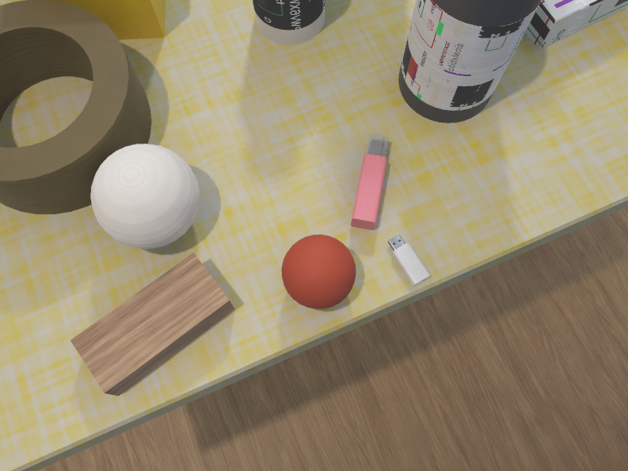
The true width of the ball @ (319, 272) is 4 cm.
The direct distance between the ball @ (319, 272) and the plug @ (370, 183) works out to 7 cm.
